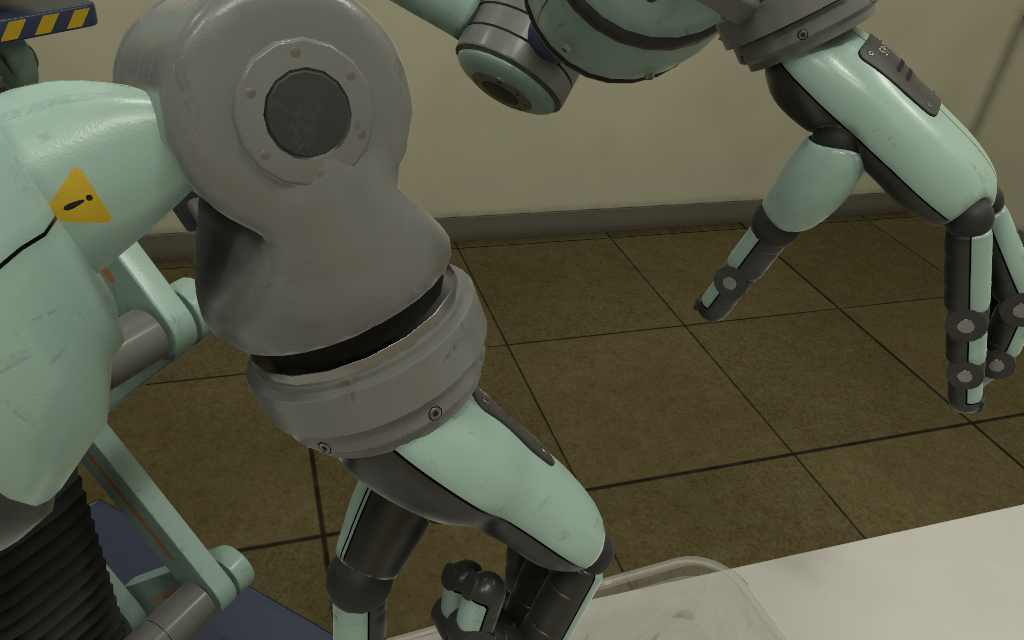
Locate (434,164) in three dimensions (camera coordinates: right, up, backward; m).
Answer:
(-0.219, 0.440, -2.198)

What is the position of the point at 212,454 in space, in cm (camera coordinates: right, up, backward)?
(-58.9, -26.5, -152.9)

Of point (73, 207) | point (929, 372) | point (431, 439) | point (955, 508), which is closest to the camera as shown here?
point (73, 207)

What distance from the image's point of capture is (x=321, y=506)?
1.445m

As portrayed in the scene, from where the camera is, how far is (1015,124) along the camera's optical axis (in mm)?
2594

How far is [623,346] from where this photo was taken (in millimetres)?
1969

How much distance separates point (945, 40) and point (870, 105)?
2.653 metres

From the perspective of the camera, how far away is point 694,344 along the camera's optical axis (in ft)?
6.581

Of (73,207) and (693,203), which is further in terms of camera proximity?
(693,203)

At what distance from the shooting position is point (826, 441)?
173.3 centimetres

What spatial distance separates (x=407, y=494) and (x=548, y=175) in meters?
2.182

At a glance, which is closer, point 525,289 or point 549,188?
point 525,289

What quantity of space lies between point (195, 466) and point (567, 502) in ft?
4.671

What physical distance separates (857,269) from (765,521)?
122.6cm

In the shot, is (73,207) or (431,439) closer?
(73,207)

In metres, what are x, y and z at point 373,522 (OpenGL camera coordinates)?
(-0.045, -0.065, -0.251)

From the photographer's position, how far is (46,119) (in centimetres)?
14.7

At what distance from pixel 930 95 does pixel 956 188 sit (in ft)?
0.141

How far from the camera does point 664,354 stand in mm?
1956

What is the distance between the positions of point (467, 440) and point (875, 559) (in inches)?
14.92

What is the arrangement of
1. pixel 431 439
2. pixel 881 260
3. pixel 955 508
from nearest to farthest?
pixel 431 439 < pixel 955 508 < pixel 881 260

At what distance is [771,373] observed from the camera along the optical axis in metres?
1.930

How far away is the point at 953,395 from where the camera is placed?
13.52 inches
